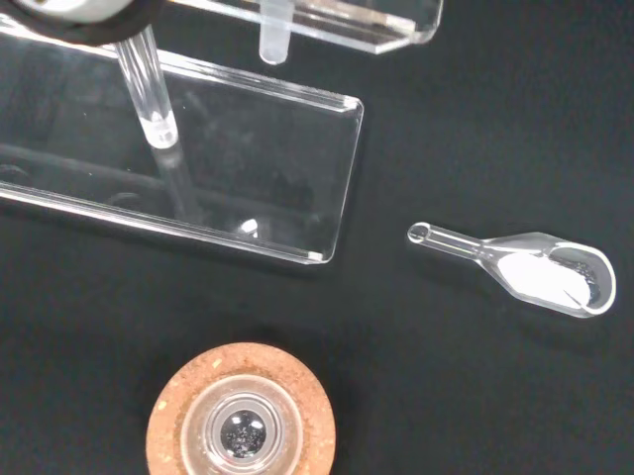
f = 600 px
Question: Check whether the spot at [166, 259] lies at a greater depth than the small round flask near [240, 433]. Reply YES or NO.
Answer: YES

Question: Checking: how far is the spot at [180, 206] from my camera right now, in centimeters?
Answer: Its depth is about 31.0 cm.

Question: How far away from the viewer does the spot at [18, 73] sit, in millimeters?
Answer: 322 mm.

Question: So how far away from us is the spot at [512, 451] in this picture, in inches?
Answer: That's 11.5 in.

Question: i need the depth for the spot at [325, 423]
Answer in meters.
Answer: Estimated at 0.261 m.

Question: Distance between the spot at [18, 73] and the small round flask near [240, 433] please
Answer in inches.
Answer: Looks like 8.7 in.

